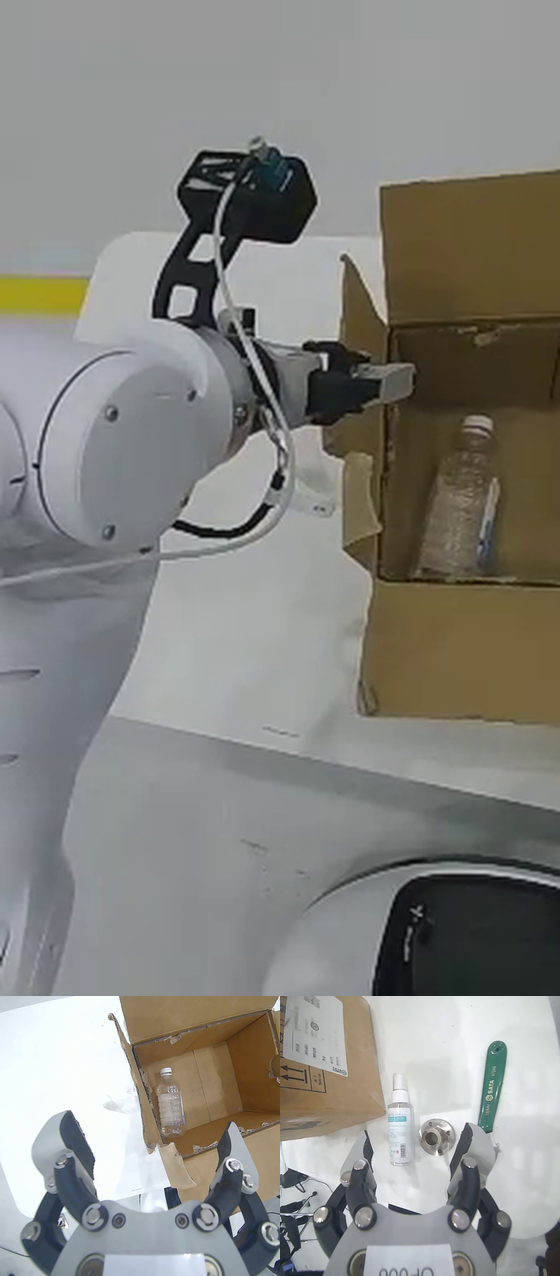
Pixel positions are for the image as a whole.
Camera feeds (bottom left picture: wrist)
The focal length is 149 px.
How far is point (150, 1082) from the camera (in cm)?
42.4
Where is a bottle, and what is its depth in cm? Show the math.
Position in the image: (171, 1103)
Opposite edges: (165, 1067), (174, 1137)
Size in the image = √((174 - 165)² + (1137 - 1067)²) = 71 px
Physical size ≈ 18.2 cm
Depth = focal length · physical size / size in the image = 149 · 18.2 / 71 = 38.2 cm
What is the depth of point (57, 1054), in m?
0.392
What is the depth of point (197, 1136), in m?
0.381
